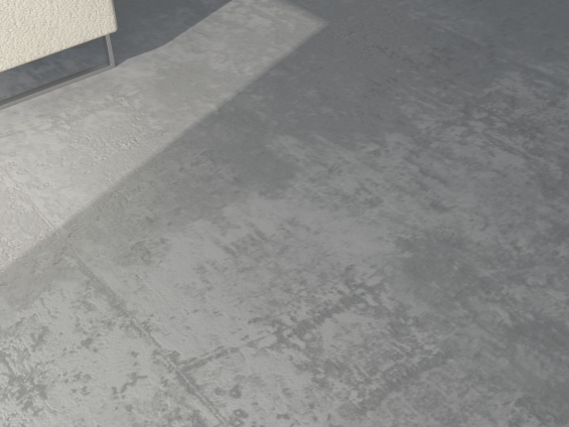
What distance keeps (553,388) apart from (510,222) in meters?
0.55

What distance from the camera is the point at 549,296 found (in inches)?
82.1

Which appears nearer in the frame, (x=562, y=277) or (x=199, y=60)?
(x=562, y=277)

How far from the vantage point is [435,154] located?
101 inches

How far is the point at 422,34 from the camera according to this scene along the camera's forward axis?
10.3ft

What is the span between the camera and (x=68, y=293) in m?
2.17

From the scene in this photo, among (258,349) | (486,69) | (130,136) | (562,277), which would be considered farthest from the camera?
(486,69)

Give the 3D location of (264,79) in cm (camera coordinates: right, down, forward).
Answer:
(-7, -45, 296)

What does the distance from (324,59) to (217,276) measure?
113cm

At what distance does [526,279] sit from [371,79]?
3.37 ft

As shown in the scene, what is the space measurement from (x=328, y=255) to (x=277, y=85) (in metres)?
0.87

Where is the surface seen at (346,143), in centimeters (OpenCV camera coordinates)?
(18, -21, 263)

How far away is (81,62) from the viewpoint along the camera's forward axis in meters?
3.12

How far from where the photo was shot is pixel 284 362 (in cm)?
196

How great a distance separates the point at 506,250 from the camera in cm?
222

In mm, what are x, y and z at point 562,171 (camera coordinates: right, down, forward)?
(758, -115, 2468)

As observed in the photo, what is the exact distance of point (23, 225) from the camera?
2.40 m

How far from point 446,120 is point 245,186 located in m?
0.67

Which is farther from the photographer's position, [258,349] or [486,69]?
[486,69]

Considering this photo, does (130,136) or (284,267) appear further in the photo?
(130,136)

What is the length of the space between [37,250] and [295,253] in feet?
2.21

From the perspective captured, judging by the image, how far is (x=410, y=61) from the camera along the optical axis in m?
3.00

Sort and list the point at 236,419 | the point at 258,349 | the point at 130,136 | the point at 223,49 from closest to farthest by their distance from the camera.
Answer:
the point at 236,419 → the point at 258,349 → the point at 130,136 → the point at 223,49
